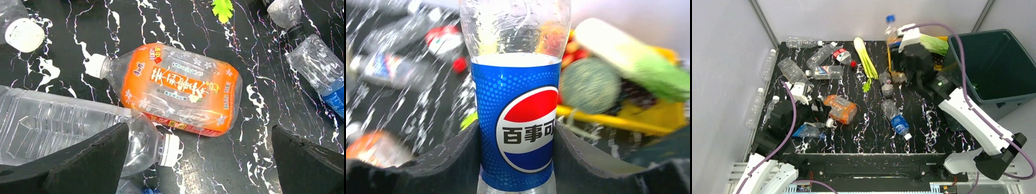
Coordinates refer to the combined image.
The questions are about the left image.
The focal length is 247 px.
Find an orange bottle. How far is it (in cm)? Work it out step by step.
Pixel: (182, 89)
Opposite edges: (88, 63), (239, 106)
Span in pixels = √((239 − 88)² + (106 − 63)²) = 157 px
Real span ≈ 20.4 cm
Distance = focal length × real span ÷ span in pixels = 247 × 20.4 ÷ 157 = 32.1 cm
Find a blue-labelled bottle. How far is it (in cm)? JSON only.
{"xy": [343, 88], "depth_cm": 39.9}
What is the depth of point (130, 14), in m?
0.404
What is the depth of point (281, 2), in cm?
43.0
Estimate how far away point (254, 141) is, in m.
0.390
